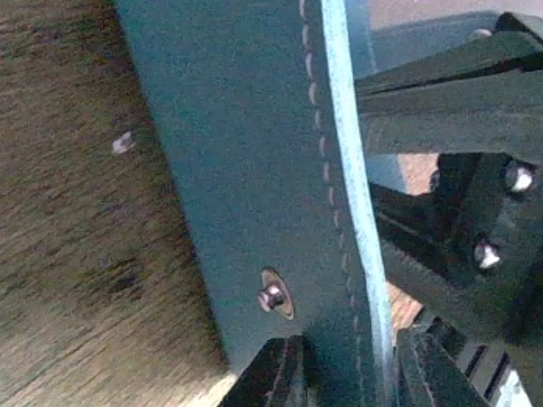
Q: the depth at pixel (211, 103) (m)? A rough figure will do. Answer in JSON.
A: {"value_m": 0.10}
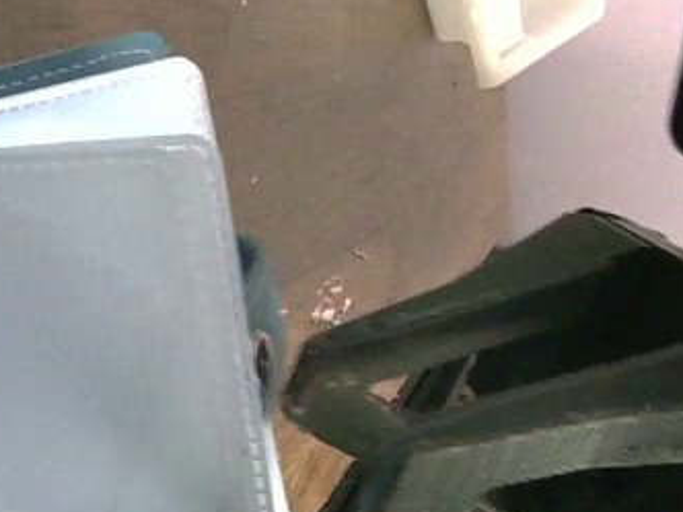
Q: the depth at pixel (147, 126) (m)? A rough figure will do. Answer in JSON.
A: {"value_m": 0.12}
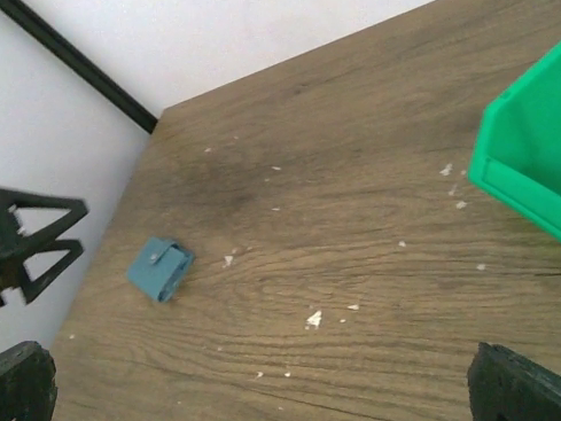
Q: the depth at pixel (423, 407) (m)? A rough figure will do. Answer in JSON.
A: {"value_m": 0.34}
